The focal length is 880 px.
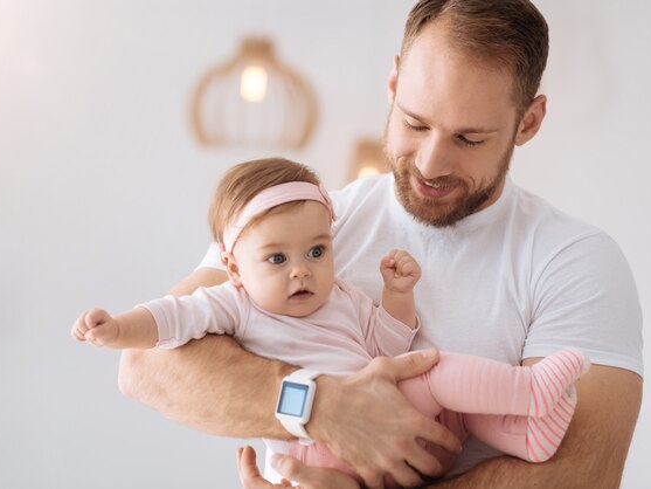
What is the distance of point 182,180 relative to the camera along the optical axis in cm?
355

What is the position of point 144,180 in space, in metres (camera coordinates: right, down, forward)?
(-0.73, -0.26, 3.53)

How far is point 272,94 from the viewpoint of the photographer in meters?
3.50

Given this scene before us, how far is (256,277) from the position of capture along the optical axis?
1.78m

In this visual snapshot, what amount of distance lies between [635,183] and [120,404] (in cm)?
218

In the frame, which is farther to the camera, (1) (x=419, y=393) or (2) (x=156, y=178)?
(2) (x=156, y=178)

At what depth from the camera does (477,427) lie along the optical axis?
170 cm

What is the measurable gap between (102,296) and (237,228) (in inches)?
73.4

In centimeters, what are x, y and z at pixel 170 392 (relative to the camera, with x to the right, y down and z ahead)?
(-33, 32, 188)

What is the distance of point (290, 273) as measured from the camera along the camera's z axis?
176cm

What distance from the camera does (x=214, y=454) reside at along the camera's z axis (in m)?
3.58

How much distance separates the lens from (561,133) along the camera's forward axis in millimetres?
3396

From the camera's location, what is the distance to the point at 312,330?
1.80 metres

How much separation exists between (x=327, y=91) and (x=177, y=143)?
641mm

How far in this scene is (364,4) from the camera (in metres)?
3.49

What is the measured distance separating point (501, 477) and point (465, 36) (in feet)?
3.04

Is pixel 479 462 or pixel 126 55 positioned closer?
pixel 479 462

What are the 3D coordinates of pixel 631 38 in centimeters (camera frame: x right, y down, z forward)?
(115, -77, 329)

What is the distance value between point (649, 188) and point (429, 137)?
1610mm

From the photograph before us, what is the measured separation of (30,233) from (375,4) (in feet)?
5.38

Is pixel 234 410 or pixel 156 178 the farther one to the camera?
pixel 156 178
